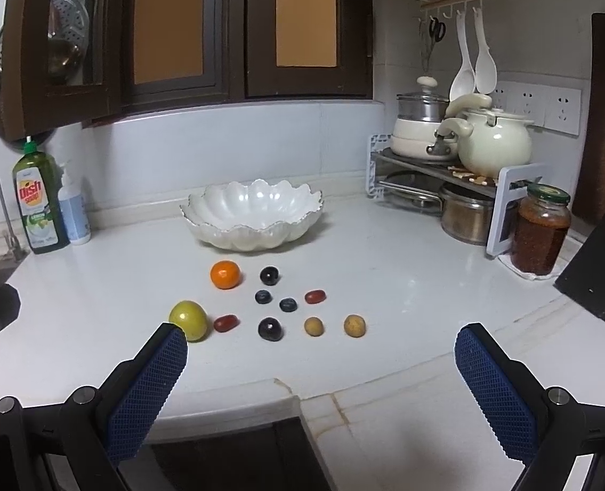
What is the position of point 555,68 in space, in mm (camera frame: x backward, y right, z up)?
(-428, 490, 340)

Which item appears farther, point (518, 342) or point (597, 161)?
point (597, 161)

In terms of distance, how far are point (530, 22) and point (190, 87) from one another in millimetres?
847

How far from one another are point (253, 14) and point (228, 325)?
0.723 meters

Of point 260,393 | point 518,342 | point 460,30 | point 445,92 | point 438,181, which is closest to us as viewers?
point 260,393

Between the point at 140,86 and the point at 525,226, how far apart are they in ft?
3.092

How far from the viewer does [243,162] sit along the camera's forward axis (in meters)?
0.767

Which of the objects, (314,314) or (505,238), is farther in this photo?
(505,238)

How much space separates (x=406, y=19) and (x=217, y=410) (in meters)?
0.935

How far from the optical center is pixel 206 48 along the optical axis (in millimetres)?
740

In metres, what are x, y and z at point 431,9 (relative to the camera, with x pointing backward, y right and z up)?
(-0.593, 0.303, 0.563)

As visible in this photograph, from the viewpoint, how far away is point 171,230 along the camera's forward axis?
2.241ft

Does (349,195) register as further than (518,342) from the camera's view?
Yes

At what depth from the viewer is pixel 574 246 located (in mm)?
482

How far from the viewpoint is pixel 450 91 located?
603mm

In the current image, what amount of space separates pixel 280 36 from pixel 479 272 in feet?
2.379

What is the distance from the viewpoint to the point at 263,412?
11.71 inches

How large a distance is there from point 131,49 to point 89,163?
33.4 centimetres

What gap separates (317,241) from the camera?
2.031ft

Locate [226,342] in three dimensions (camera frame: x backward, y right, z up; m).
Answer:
(-0.377, -0.092, -0.117)

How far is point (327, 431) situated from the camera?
265 mm

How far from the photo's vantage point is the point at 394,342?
368 mm

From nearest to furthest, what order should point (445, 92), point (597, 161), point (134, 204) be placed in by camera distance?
point (597, 161) → point (445, 92) → point (134, 204)
